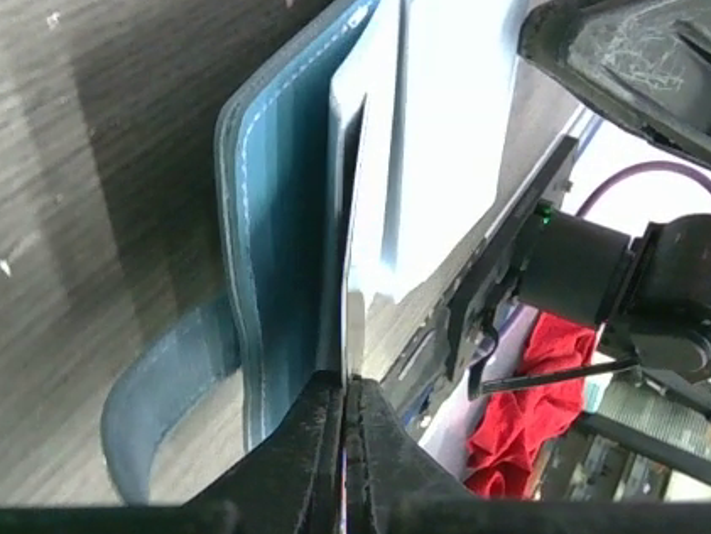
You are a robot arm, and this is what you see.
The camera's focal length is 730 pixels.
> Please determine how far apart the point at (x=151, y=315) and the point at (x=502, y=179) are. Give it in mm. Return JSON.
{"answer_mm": 277}
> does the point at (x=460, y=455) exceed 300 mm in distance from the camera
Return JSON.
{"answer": true}
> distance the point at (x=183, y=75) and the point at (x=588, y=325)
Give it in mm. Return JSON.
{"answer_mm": 355}
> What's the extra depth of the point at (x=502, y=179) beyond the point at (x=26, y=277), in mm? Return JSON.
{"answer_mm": 277}
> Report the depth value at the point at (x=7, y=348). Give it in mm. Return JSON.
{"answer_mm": 115}
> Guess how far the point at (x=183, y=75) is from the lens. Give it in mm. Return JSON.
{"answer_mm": 130}
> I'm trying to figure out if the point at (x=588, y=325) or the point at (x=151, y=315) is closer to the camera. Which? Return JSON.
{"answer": "point at (x=151, y=315)"}
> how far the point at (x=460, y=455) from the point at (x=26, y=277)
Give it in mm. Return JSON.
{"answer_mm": 538}
